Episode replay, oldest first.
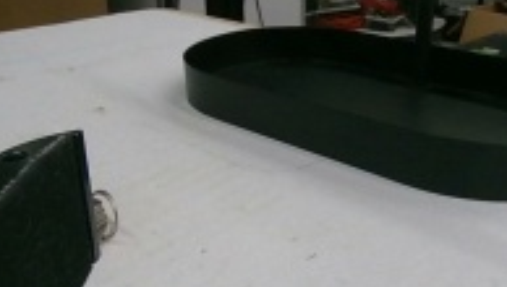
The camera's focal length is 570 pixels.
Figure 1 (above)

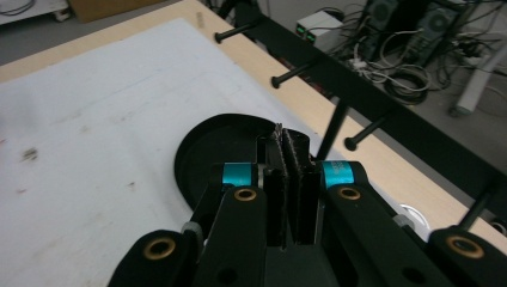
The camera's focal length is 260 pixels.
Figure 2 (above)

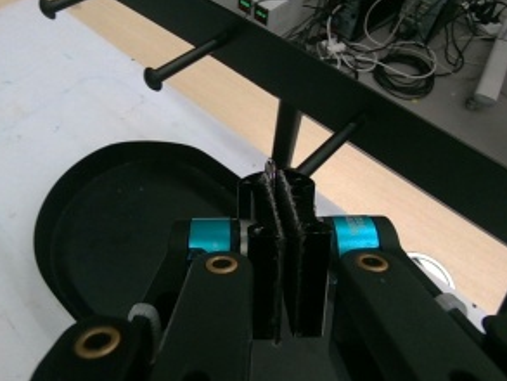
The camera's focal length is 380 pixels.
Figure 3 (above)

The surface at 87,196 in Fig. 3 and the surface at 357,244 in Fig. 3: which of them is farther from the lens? The surface at 87,196 in Fig. 3
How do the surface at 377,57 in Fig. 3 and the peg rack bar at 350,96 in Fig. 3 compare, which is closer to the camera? The peg rack bar at 350,96 in Fig. 3
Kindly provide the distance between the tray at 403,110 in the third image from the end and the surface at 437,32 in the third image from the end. 290.9 cm
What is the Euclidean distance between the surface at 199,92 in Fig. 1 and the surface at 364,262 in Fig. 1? 19.1 cm
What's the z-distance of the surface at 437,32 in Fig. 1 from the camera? 306.3 cm
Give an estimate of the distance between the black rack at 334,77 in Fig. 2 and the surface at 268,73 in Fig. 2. 28.2 cm
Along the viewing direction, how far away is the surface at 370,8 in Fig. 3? 138.4 cm
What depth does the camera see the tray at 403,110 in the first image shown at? 37.0 cm
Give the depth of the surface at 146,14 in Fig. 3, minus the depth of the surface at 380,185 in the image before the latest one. -18.4 cm
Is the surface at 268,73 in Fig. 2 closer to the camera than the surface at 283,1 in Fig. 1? Yes
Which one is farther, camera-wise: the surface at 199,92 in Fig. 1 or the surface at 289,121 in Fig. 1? The surface at 199,92 in Fig. 1
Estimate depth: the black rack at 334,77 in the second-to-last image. 18.6 cm
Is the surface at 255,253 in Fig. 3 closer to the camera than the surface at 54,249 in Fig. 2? Yes
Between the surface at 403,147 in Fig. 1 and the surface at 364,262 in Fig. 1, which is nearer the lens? The surface at 364,262 in Fig. 1
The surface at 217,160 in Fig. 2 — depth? 35.0 cm
